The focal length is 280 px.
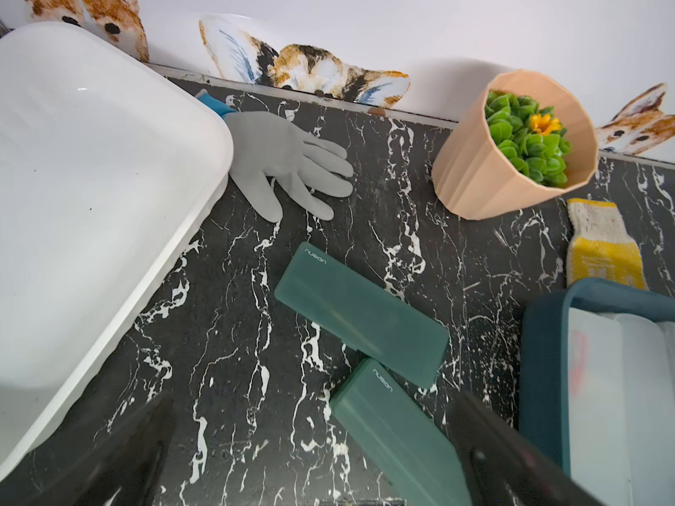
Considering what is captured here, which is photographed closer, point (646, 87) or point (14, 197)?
point (14, 197)

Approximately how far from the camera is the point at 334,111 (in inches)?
15.64

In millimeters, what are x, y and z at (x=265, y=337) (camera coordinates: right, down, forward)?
(-81, 86, 306)

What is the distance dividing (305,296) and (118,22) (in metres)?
0.392

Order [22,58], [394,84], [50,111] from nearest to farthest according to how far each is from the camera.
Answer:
[22,58] → [50,111] → [394,84]

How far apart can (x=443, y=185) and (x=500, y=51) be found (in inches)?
6.83

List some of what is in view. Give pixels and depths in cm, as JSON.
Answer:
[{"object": "white tub", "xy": [29, 175], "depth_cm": 27.6}]

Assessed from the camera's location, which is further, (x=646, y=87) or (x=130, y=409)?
(x=646, y=87)

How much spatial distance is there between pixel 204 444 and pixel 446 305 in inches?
12.04

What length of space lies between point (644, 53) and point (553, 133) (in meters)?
0.212

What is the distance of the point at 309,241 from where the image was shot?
34.4 centimetres

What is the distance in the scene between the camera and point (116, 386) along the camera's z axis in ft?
0.855

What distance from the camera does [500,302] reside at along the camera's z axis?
1.278 feet

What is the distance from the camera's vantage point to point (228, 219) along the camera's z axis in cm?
32.5

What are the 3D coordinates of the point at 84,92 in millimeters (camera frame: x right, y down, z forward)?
(-290, -173, 297)

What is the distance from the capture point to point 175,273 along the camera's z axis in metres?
0.298

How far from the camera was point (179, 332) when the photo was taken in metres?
0.285

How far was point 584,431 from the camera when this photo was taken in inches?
12.33
